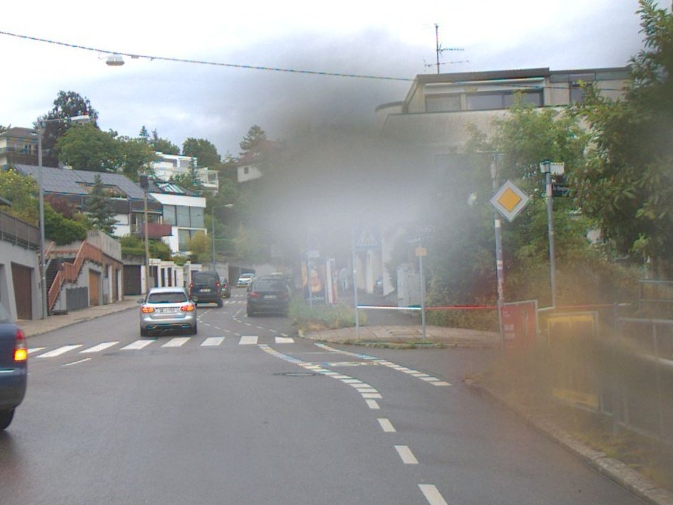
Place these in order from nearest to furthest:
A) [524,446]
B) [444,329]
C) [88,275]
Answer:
[524,446]
[444,329]
[88,275]

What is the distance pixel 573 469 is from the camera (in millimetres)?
9411

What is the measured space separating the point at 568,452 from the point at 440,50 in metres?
44.4

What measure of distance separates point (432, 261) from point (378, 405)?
21.5 m

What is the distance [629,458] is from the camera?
30.5ft

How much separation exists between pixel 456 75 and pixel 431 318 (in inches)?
596

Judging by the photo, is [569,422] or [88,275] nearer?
[569,422]

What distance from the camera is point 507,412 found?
13.3 m

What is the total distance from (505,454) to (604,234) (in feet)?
18.4

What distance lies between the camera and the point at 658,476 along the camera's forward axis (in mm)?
8482

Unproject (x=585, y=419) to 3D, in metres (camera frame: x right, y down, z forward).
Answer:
(2.49, 1.59, 11.53)

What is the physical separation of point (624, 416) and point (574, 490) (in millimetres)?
2203

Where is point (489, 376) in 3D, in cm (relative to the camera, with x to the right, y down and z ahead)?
(215, 168, 1613)

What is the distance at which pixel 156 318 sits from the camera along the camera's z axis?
33712 millimetres

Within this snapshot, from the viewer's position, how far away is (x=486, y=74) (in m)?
48.2

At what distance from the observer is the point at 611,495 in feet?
26.9

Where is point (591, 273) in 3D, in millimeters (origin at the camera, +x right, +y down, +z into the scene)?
(7708, 622, 35003)

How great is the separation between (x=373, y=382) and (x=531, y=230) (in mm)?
20344

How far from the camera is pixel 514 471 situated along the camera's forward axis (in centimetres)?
914

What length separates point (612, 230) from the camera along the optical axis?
14741mm

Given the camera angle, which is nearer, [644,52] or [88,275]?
[644,52]

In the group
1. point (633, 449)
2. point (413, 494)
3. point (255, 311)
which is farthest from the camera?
point (255, 311)

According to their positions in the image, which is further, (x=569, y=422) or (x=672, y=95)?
(x=672, y=95)
